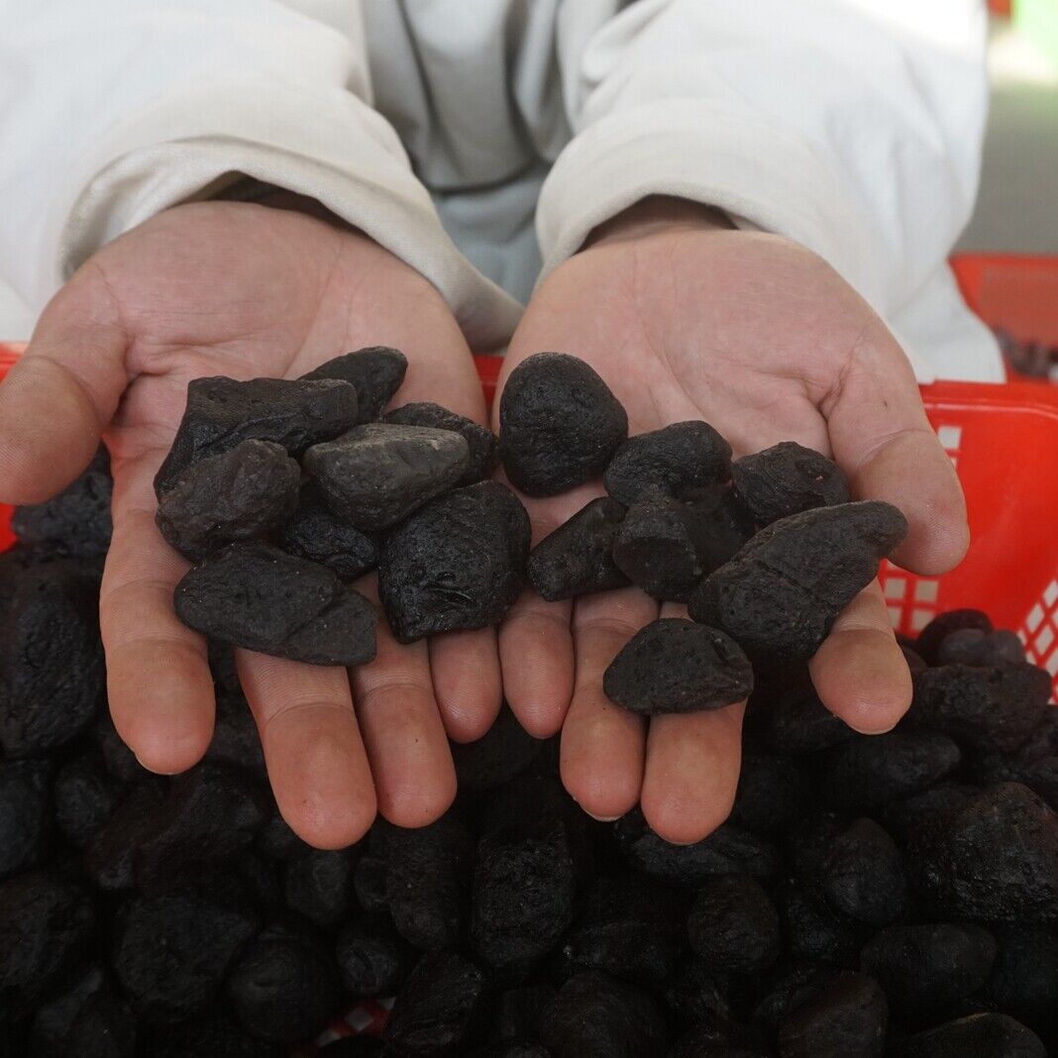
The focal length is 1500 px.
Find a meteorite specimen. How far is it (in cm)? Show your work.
Pixel: (797, 577)
Edge pixels: (719, 627), (899, 513)
Size in pixels = sqrt((899 - 719)^2 + (627 - 513)^2) = 213 px
Real size ≈ 5.5 cm
Depth = focal length * real size / size in pixels = 1500 * 5.5 / 213 = 38.7 cm
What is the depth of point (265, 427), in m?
0.421
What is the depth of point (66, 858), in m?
0.447
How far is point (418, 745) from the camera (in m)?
0.379
